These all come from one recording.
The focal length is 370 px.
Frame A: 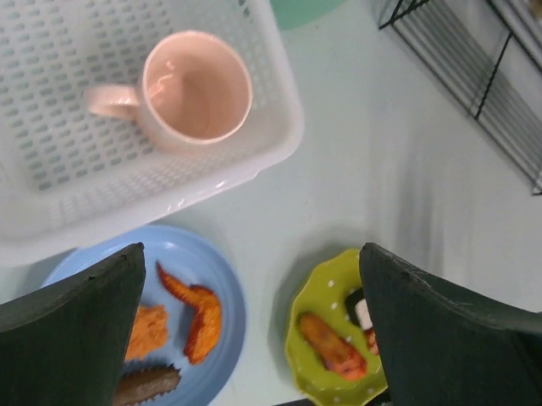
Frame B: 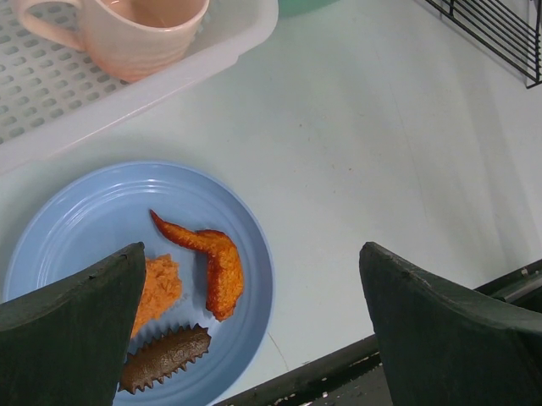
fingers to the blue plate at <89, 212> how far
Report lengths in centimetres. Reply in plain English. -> The blue plate at <89, 212> lies roughly 18.0 centimeters from the fingertips.
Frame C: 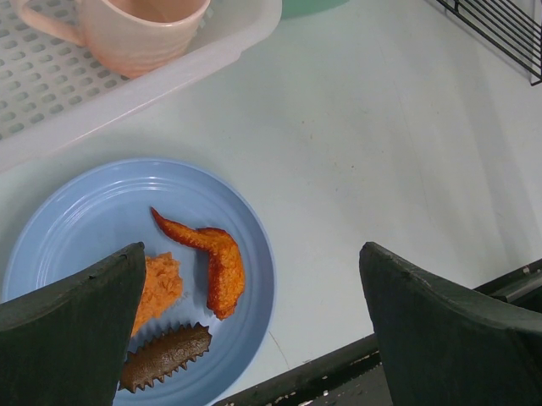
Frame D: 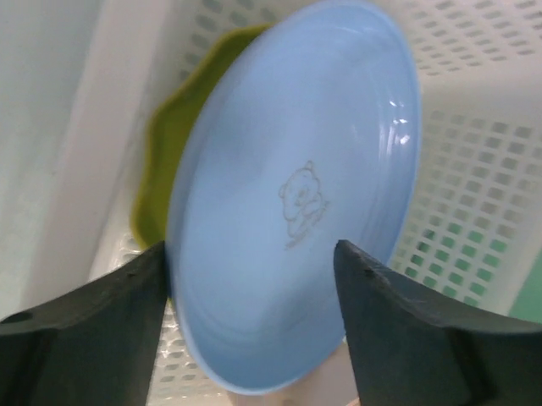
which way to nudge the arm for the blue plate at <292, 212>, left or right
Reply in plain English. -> Relative to the end effector, the blue plate at <292, 212> falls on the right.
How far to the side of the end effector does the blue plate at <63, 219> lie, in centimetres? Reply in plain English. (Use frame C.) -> Taken left-right from the claw, the blue plate at <63, 219> is located 13.7 centimeters to the left.
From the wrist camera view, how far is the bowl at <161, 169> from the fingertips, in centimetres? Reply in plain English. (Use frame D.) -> The gap from the gripper tips to the bowl at <161, 169> is around 6.7 centimeters.
